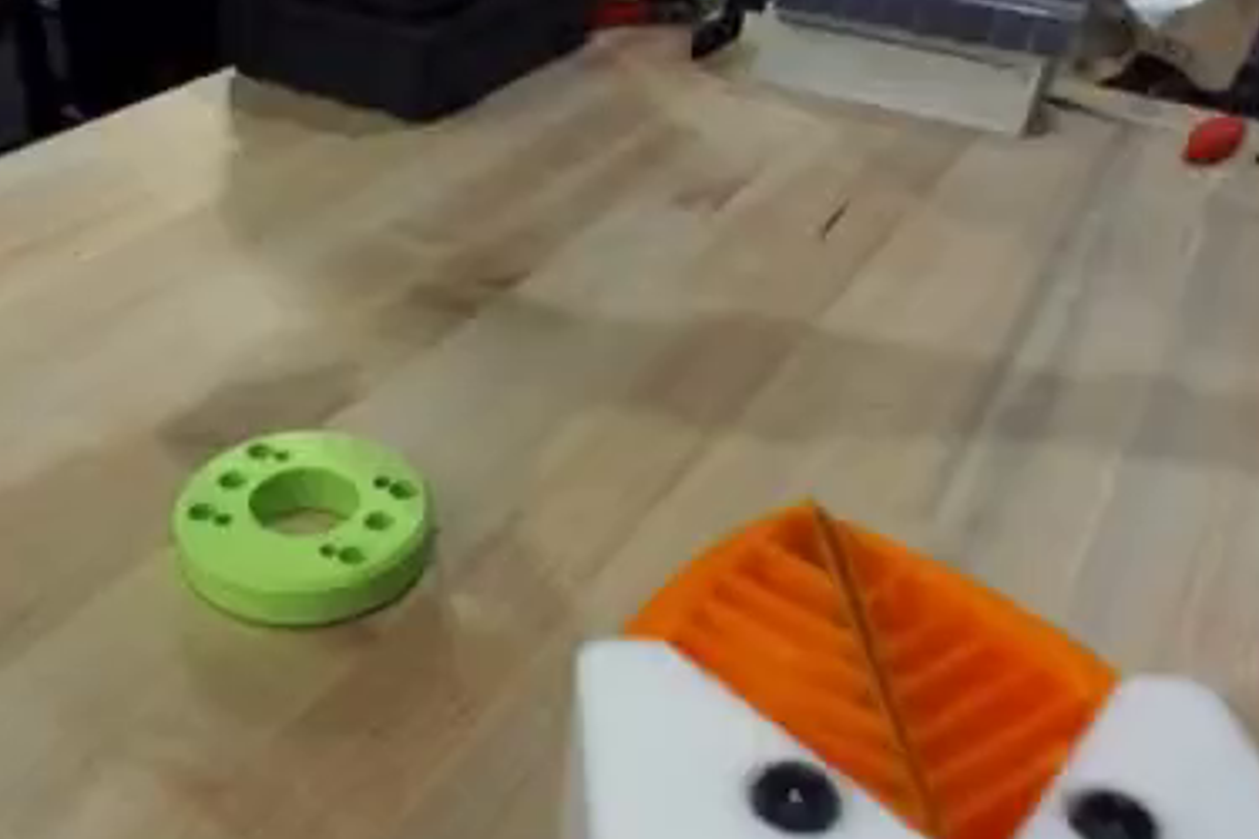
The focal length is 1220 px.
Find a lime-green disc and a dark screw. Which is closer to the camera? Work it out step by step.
Lime-green disc: at (303, 511), depth ≈ 45.3 cm
Dark screw: at (794, 797), depth ≈ 11.2 cm
Comparison: 11.2 < 45.3
Closer: dark screw
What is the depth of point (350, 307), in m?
0.58
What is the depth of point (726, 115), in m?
0.80
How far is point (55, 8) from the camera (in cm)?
268.2
